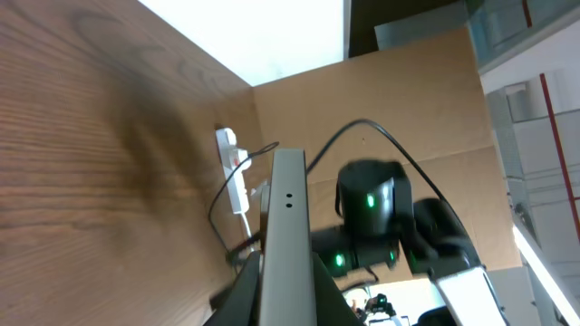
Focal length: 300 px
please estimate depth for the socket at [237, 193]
70.7 cm
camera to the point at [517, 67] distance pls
243.6 cm
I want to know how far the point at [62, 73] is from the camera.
32.4 cm
